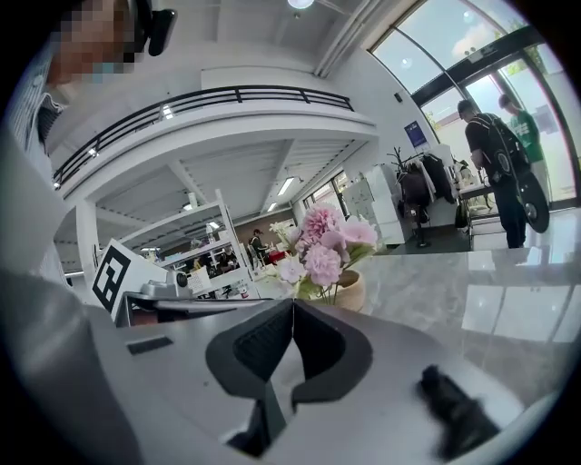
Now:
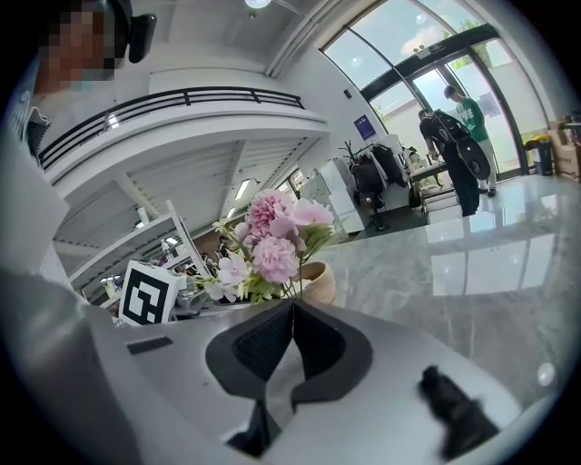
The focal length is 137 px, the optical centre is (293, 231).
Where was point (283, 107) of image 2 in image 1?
[332, 108]
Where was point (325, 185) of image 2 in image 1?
[369, 191]
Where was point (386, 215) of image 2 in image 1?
[429, 232]
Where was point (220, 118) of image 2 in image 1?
[270, 117]
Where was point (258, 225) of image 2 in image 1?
[310, 233]
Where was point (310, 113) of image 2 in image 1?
[358, 115]
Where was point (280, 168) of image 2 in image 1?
[324, 168]
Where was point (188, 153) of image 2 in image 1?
[238, 148]
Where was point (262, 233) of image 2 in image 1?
[313, 241]
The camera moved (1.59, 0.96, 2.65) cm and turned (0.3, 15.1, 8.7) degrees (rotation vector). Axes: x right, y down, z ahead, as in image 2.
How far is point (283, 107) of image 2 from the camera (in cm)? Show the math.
Match in image 1: (332, 108)
Lens distortion: too large to triangulate
Depth: about 204.5 cm
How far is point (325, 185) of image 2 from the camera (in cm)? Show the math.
Match in image 1: (369, 191)
Lens distortion: too large to triangulate
Depth: about 311.1 cm
